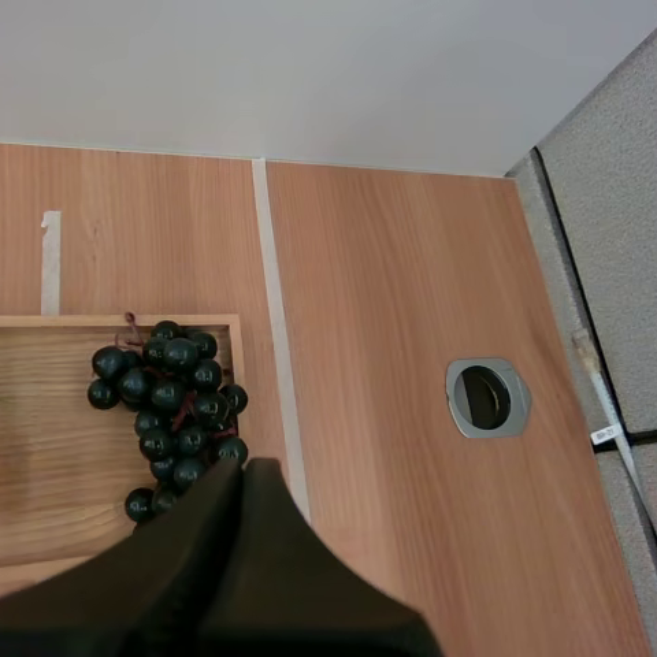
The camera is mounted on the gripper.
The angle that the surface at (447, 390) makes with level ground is 0°.
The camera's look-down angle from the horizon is 63°.
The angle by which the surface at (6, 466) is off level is 0°.
